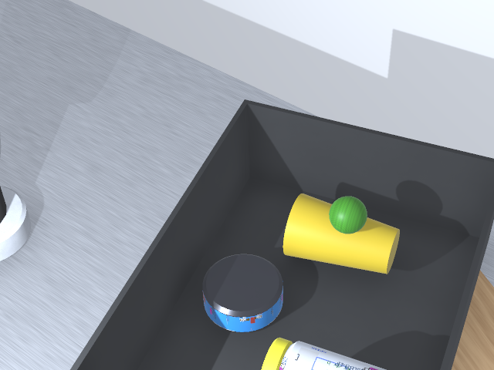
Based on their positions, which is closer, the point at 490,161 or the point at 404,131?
the point at 490,161

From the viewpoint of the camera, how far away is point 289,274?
0.977 metres

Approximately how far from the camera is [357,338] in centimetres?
91.2

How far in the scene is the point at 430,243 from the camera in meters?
1.004

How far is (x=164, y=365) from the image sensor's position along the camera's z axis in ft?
2.937

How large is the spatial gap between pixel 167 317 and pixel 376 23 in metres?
0.641

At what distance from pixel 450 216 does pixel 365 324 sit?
0.569ft

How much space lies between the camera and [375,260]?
3.057 feet

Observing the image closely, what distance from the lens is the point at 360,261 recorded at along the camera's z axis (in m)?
0.938

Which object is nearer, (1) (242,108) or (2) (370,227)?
(2) (370,227)

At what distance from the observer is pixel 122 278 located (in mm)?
983

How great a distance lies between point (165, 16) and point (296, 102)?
316 mm

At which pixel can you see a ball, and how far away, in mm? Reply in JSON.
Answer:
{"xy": [347, 214], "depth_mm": 903}

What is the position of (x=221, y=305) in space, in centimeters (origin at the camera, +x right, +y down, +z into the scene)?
(-2.6, 12.4, 90.4)

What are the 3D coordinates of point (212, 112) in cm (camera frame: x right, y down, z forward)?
(-4.6, -9.8, 118.7)

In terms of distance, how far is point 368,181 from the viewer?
1016 mm

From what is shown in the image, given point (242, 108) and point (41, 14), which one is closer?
point (242, 108)

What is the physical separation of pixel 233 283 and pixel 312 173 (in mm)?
190
